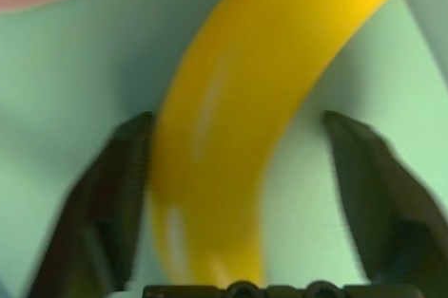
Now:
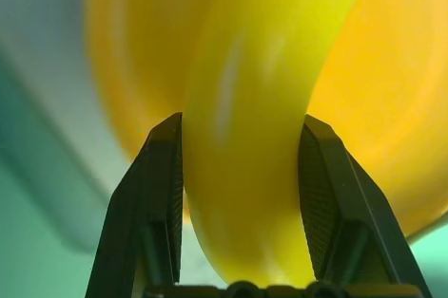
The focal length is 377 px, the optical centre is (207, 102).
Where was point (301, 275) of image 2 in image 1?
out of view
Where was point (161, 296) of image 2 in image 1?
on the gripper
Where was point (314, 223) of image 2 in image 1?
on the gripper
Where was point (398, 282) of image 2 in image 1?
on the gripper
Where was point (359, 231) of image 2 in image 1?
on the gripper
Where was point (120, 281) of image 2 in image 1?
on the gripper
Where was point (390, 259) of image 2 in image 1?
on the gripper
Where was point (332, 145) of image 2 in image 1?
on the gripper
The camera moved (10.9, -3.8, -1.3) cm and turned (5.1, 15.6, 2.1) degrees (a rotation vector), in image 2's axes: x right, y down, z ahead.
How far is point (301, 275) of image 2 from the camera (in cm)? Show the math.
In image 1: out of view, so can't triangulate
Depth: about 11.8 cm
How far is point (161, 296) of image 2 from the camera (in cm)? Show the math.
In image 1: it moves with the camera, so can't triangulate
Depth: about 6.0 cm
